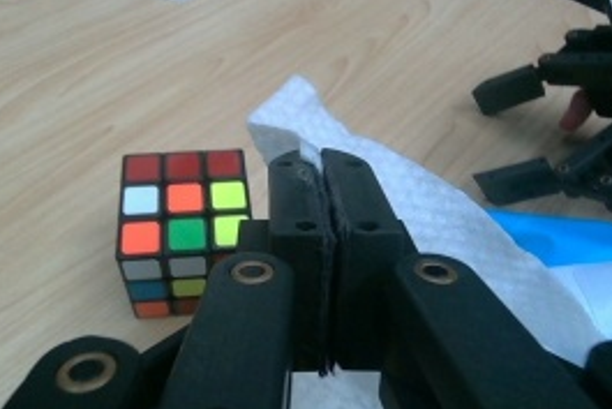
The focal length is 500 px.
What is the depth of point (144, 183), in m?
0.22
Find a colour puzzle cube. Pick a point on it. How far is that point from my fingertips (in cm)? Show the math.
Where the fingertips would meet: at (310, 209), depth ≈ 11.4 cm
Colour puzzle cube: at (183, 209), depth ≈ 21.2 cm
Ahead = object depth - fingertip depth = 21.2 - 11.4 = 9.8 cm
Right of the fingertips ≈ -4.5 cm
Down from the fingertips ≈ 0.6 cm
Straight-line distance = sqrt(ahead^2 + right^2 + down^2) = sqrt(9.8^2 + (-4.5)^2 + 0.6^2) = 10.8 cm
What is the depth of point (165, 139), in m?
0.31
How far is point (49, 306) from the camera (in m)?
0.24
